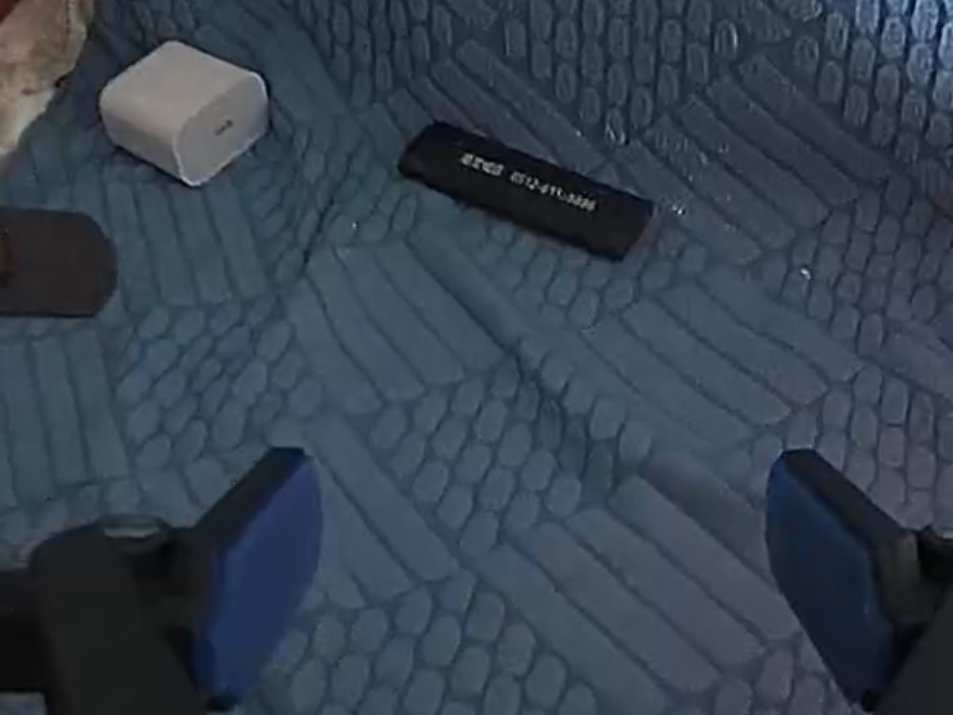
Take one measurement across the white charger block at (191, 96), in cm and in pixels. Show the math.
Actual span: about 4.3 cm
Edges: (154, 164), (214, 57)
Span in the image = sqrt((214 - 154)^2 + (164 - 57)^2) = 123 px
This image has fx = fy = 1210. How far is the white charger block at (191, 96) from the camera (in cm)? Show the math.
Depth = focal length * actual span / span in the image = 1210 * 4.3 / 123 = 42.3 cm
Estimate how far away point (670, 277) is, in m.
0.373
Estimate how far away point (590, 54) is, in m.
0.364
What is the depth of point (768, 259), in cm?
36.2
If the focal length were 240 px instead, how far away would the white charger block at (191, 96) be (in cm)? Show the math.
Depth = focal length * actual span / span in the image = 240 * 4.3 / 123 = 8.4 cm
